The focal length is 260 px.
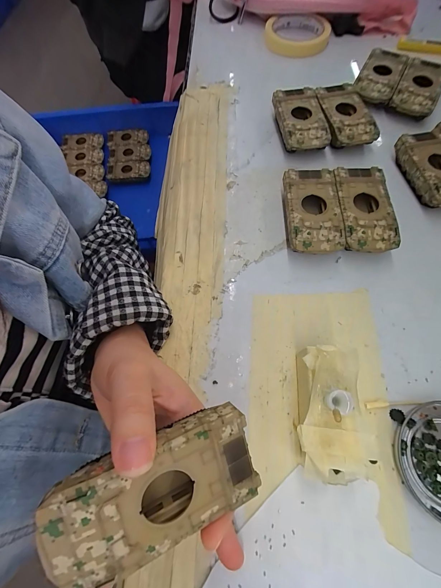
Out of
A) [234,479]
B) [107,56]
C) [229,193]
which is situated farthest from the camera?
[107,56]

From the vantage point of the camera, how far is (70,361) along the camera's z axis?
195 millimetres

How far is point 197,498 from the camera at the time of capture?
0.129 m

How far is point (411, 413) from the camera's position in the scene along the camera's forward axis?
0.201m

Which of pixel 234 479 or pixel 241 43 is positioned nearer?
pixel 234 479

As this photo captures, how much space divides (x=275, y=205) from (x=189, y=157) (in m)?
0.117

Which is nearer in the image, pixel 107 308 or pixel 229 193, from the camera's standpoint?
pixel 107 308

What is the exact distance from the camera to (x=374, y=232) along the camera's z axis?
245mm

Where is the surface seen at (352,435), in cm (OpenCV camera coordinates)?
(8.7, 9.3, 17.2)

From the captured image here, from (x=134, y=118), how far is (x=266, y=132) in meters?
0.460

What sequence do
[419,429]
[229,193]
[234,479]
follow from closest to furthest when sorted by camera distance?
[234,479], [419,429], [229,193]

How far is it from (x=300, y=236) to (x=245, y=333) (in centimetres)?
10.4

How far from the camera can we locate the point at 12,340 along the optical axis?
18.0cm

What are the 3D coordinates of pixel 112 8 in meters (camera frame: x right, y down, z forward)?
(-0.258, -0.685, 0.627)

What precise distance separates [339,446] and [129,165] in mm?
665

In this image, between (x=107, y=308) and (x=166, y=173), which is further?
(x=166, y=173)

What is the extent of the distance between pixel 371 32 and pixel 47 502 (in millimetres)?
657

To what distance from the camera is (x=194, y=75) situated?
378 millimetres

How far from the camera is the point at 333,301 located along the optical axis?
0.799 ft

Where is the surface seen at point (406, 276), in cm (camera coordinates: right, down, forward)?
(17.7, -1.7, 24.9)

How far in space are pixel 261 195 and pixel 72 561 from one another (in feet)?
1.029

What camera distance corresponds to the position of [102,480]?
112mm

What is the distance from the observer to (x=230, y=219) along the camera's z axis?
0.922 ft
